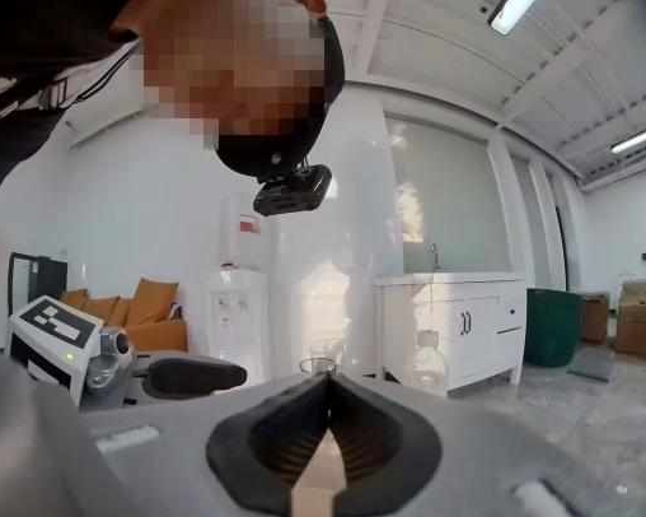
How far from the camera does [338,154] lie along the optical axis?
157.3cm

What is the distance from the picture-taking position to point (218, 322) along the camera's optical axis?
986 mm

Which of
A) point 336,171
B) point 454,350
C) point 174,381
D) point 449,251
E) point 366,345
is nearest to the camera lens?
point 174,381

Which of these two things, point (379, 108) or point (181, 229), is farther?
point (379, 108)

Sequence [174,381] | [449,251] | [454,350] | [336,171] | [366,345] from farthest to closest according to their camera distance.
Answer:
1. [449,251]
2. [336,171]
3. [366,345]
4. [454,350]
5. [174,381]

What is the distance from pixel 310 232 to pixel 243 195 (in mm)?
544

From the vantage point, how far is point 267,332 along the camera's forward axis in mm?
1234

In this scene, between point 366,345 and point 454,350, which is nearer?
point 454,350

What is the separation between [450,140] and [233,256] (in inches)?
107.86

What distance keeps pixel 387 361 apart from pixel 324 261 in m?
0.863

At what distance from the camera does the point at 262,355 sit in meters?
1.074

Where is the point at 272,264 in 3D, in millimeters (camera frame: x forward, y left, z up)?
(1385, 371, -39)

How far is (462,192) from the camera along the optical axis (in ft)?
6.059

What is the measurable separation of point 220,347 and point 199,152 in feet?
5.502

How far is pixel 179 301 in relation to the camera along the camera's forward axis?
1285mm

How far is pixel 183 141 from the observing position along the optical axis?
150.1cm

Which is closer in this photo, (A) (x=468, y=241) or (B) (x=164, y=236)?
(B) (x=164, y=236)

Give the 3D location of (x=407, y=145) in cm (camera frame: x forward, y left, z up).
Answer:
(186.2, -90.8, 124.4)

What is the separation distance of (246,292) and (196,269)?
62.5cm

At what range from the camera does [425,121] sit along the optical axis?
6.415 feet

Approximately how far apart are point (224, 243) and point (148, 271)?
2.991 ft

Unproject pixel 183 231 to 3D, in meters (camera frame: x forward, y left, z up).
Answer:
(1.371, 1.133, 0.246)

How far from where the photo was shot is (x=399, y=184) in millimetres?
1763
